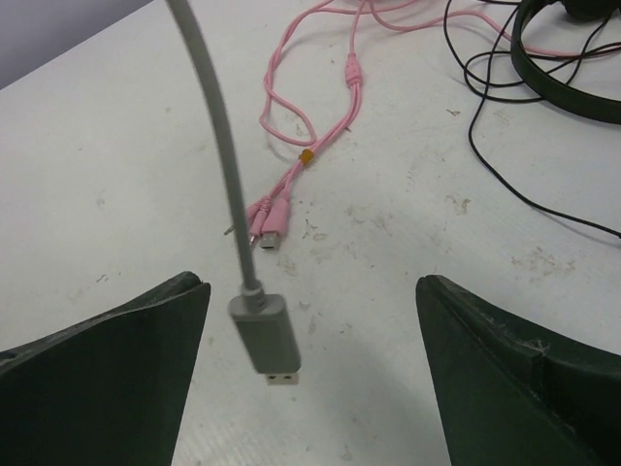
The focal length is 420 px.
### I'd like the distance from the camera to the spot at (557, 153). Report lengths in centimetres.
The camera is 31.1 cm from the spot at (557, 153).

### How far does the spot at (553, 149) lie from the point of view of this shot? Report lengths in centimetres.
Roughly 31.4 cm.

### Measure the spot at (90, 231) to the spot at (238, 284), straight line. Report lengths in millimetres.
Roughly 156 mm in a straight line.

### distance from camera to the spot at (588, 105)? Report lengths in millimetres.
I'd estimate 312 mm.

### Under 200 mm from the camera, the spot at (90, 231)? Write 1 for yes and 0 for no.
0

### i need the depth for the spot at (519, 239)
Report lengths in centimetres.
Maybe 28.1 cm.

